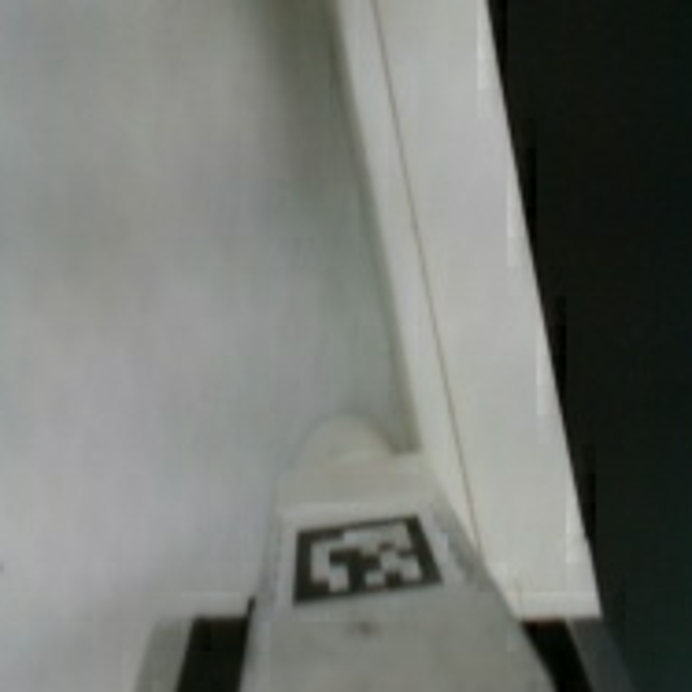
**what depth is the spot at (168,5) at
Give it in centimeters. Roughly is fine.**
14 cm.

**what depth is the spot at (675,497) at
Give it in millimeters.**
153 mm.

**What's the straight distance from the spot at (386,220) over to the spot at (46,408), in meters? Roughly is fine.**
0.09 m.

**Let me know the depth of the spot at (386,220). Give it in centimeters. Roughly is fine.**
12 cm.

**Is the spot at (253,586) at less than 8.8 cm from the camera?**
No.

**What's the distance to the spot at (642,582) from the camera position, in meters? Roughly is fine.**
0.15 m.

